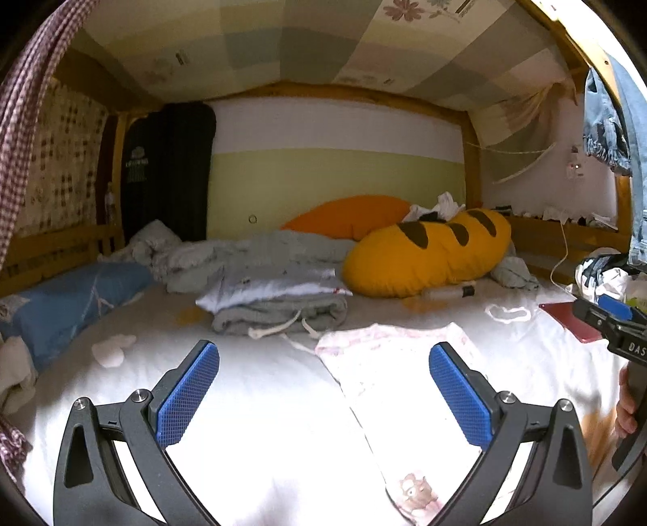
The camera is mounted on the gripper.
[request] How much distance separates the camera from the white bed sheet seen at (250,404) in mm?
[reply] 280 millimeters
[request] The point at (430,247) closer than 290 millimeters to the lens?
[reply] no
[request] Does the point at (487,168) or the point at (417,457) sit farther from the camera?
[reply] the point at (487,168)
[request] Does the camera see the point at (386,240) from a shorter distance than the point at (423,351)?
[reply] no
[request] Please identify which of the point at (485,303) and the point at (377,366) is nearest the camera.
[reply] the point at (377,366)
